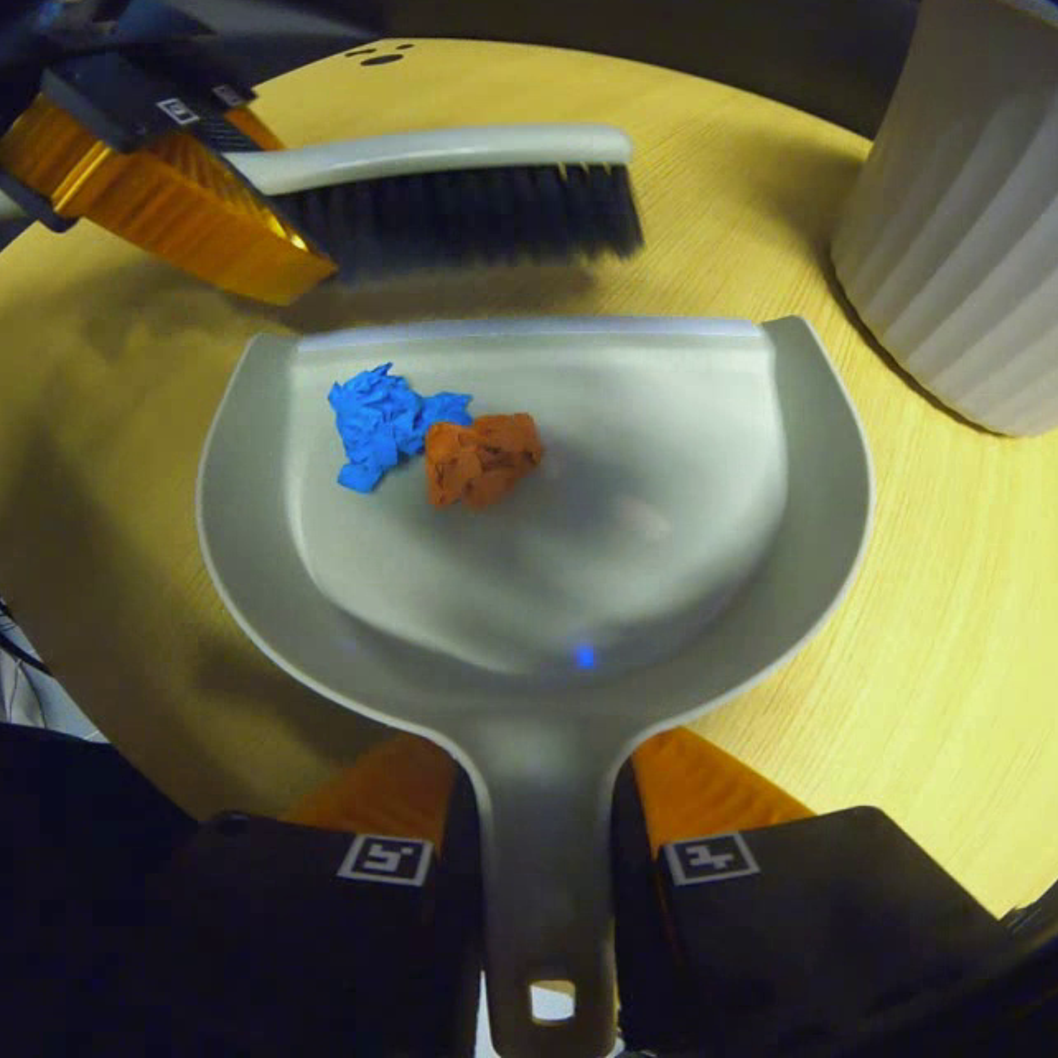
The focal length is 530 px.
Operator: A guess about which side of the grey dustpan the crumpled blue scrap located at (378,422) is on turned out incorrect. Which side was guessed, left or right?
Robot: right
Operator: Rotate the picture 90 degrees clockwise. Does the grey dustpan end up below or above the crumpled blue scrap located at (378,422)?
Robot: below
